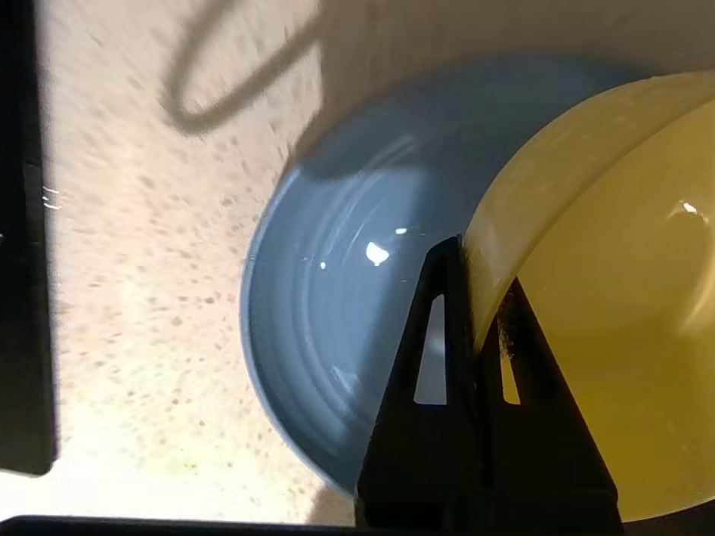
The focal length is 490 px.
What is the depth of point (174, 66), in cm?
16.2
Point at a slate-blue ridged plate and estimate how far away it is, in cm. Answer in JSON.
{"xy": [336, 272], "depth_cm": 19.7}
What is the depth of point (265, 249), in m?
0.178
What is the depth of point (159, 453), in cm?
24.5
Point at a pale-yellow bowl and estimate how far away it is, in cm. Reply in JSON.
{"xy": [685, 303], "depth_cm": 16.3}
